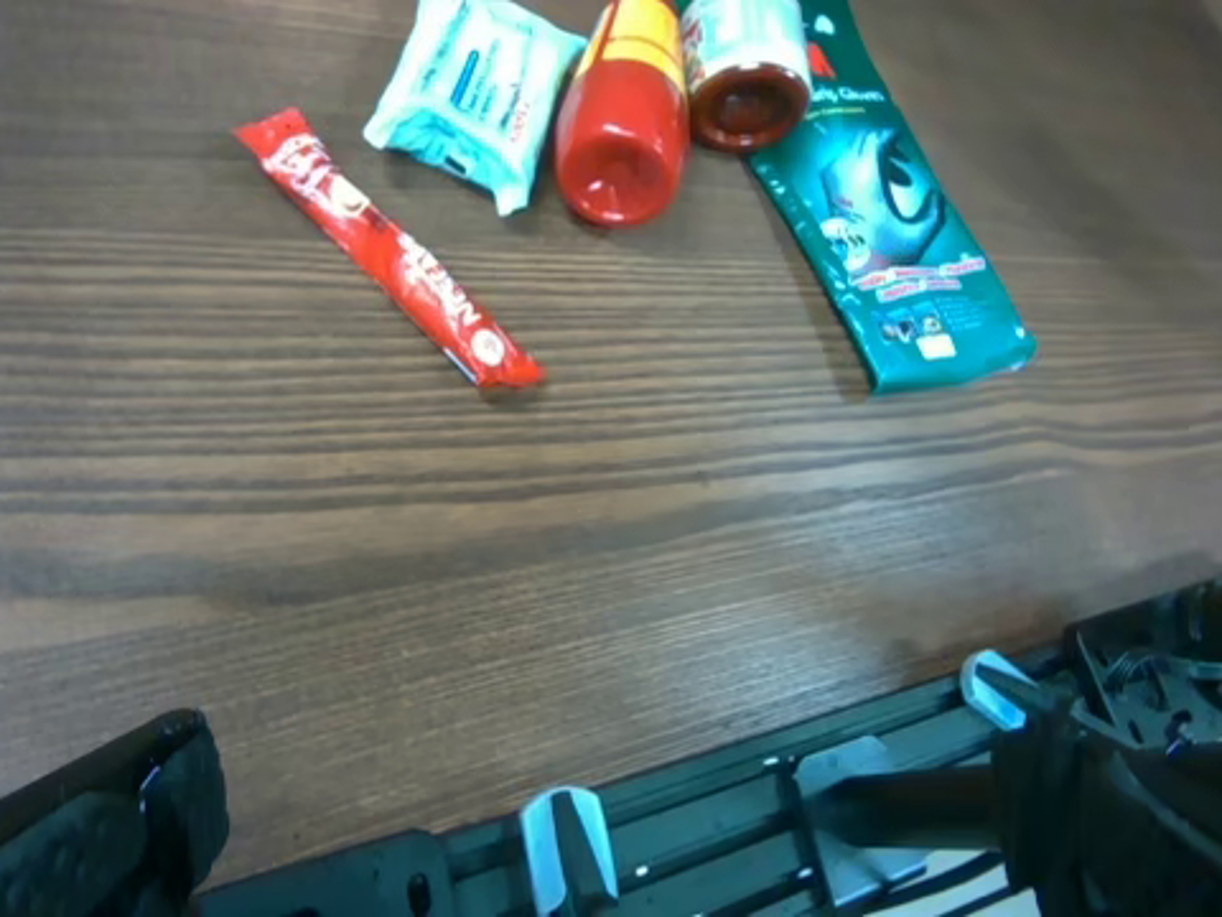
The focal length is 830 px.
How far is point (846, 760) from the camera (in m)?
0.31
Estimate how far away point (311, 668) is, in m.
0.28
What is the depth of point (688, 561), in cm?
34.6
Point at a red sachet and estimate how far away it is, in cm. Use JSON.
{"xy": [400, 266], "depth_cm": 33.0}
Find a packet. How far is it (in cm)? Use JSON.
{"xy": [469, 100], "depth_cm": 35.4}
